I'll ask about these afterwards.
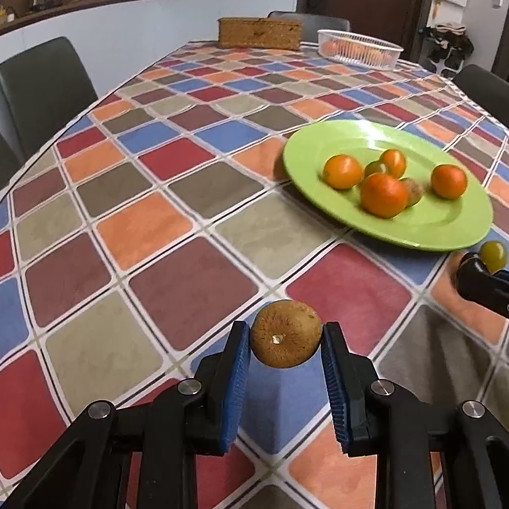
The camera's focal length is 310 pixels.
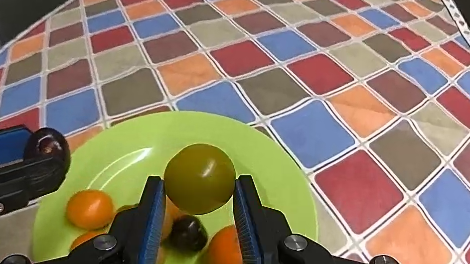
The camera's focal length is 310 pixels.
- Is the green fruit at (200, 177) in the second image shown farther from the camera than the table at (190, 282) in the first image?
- no
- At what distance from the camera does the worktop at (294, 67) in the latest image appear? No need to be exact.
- ~375 mm
